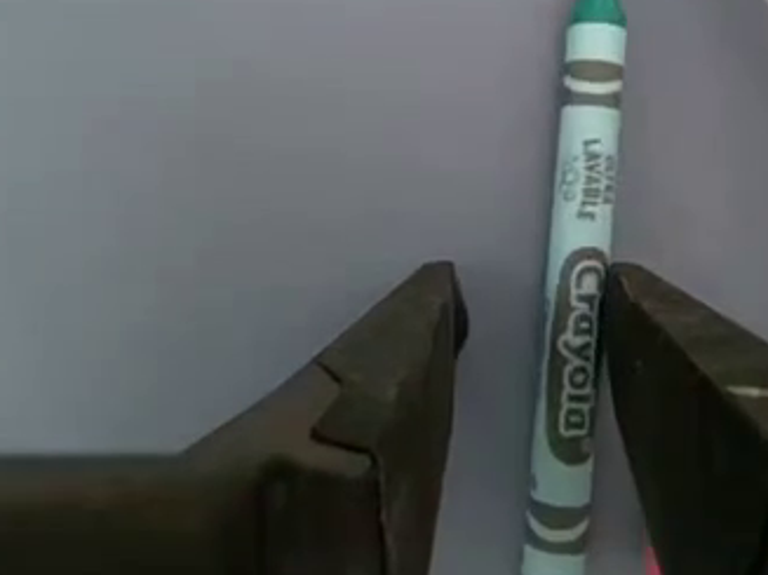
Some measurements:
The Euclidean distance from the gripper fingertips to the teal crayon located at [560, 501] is 2.6 cm.
